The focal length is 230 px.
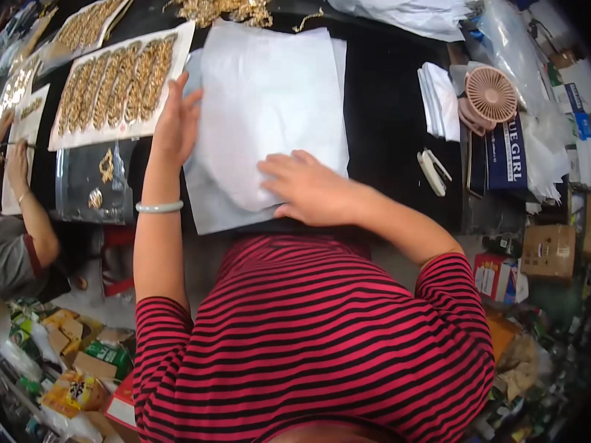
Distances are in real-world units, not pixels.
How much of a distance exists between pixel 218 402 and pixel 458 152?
0.634 metres

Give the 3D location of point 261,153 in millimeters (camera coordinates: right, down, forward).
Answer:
(-55, -111, 357)

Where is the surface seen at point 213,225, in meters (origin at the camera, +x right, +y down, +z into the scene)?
(-0.137, 0.006, 0.364)

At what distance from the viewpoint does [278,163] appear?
12.95 inches

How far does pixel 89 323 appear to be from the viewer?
0.937 meters

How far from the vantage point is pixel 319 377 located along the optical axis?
156 millimetres

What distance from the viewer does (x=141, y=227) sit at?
27.1 cm

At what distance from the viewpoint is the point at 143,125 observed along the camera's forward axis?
0.324 m

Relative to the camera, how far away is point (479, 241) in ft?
4.472

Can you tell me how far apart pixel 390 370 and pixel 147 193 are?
0.353 meters

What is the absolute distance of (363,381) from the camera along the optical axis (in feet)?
0.478

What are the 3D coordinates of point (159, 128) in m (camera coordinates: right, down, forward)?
(-0.175, -0.122, 0.240)

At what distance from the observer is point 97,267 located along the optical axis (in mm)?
595

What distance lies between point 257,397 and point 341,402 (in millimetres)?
69

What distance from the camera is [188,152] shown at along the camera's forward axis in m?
0.302

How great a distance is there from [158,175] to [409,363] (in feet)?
1.178
